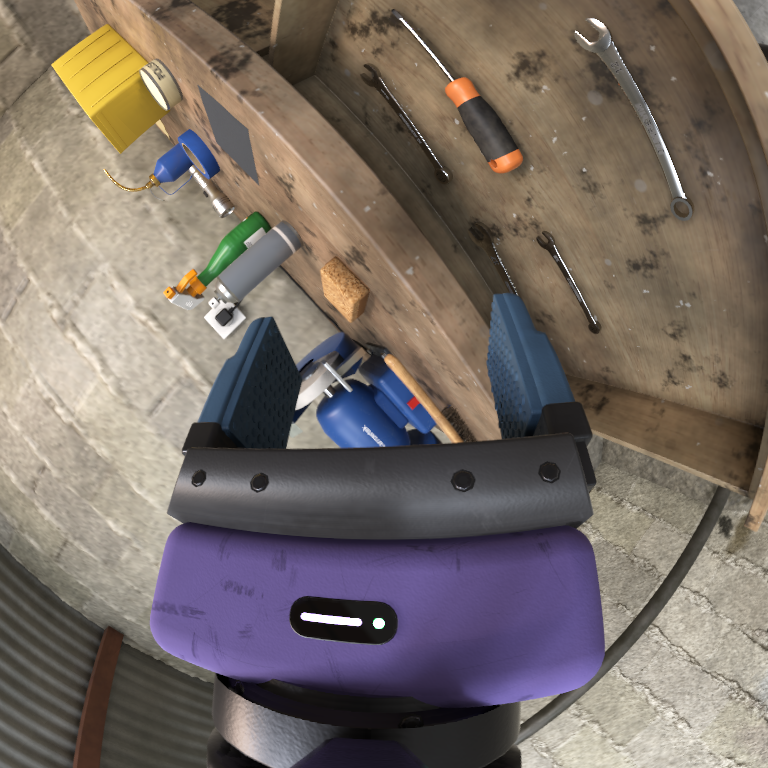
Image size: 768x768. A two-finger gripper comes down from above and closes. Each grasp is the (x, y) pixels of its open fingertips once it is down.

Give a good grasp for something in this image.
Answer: [[401, 133], [424, 116]]

